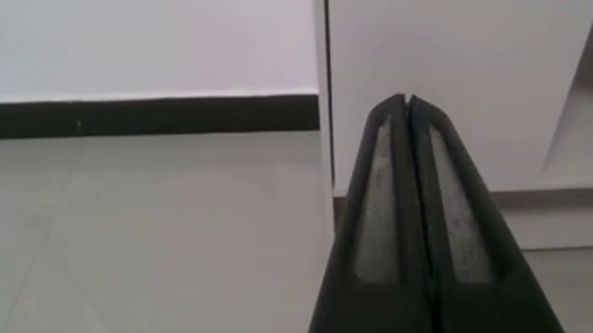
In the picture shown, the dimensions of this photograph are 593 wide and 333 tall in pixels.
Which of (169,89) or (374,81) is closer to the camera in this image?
(374,81)

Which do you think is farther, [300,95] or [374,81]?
[300,95]

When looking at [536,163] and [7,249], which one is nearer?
[536,163]

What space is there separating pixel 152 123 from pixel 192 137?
2.43 inches

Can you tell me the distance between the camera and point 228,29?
741 millimetres

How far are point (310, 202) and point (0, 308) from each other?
0.391 meters

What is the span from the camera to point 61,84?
2.649ft

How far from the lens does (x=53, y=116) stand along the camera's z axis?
83.4cm

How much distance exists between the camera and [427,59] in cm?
47.1

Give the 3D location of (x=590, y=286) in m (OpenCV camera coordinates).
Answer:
(0.366, 0.151, 0.654)

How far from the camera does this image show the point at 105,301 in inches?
27.27

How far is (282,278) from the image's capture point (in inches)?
27.28

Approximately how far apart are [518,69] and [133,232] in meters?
0.524

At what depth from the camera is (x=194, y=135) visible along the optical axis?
0.838m

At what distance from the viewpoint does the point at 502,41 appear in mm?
456

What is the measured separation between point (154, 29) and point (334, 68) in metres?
0.357

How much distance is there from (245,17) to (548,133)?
0.411 meters

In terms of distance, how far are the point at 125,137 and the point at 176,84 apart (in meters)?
0.125

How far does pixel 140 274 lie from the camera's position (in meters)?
0.711

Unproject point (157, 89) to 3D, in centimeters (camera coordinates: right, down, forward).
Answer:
(-19.8, -11.1, 80.8)

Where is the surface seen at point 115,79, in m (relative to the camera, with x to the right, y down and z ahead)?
(-0.254, -0.124, 0.800)
